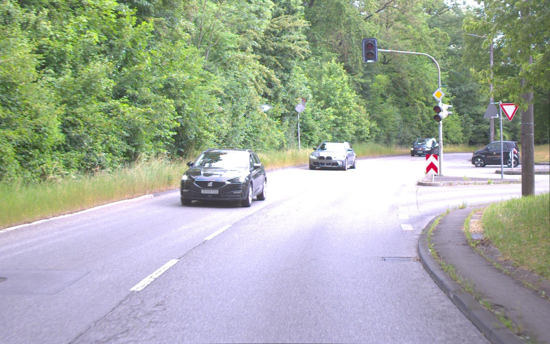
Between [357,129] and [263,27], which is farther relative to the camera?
[357,129]

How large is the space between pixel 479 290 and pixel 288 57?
4306cm

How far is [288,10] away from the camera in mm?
53349

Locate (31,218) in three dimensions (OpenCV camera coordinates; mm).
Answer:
(-4334, 898, 17626)

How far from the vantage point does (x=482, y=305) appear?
9.45 meters

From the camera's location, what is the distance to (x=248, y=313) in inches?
365

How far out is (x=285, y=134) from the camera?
4964cm

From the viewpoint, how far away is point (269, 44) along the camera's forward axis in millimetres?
51870

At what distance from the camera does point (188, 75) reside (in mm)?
31875

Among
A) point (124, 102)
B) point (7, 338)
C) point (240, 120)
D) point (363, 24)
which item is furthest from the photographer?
point (363, 24)

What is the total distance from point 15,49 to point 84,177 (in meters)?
3.43

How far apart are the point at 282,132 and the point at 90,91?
25.5 metres

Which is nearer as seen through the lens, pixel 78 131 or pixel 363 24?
pixel 78 131

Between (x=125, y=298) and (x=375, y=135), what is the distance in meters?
61.8

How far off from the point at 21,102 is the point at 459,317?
13.4 metres

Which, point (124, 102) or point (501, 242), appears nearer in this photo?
point (501, 242)

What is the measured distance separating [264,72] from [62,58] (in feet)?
76.5

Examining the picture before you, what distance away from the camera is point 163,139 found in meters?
32.9

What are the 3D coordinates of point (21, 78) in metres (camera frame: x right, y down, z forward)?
(-5.15, -1.82, 20.08)

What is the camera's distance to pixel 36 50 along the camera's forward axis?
22575 mm

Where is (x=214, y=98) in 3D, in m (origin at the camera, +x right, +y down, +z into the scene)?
(-2.12, -2.53, 35.79)

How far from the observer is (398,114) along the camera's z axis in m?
79.5

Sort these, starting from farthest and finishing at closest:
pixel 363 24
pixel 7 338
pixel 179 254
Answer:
pixel 363 24, pixel 179 254, pixel 7 338
